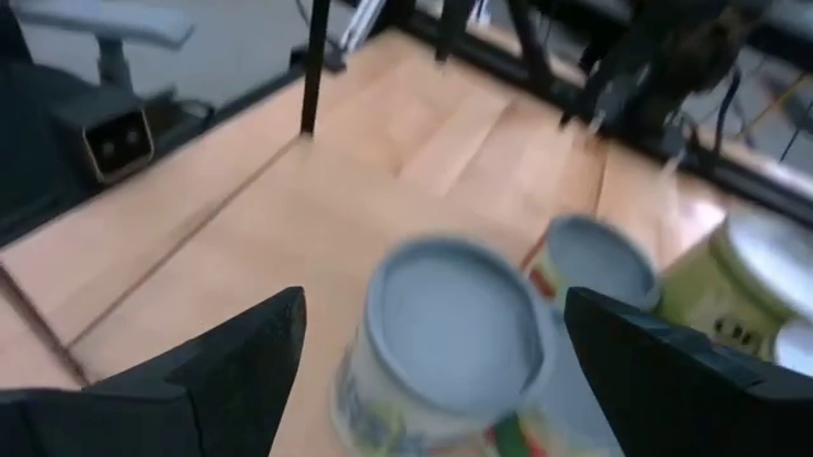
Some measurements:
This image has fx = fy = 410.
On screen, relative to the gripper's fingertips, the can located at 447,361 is lower.
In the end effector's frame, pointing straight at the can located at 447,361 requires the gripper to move down.
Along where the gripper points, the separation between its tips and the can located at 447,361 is 1.3cm.
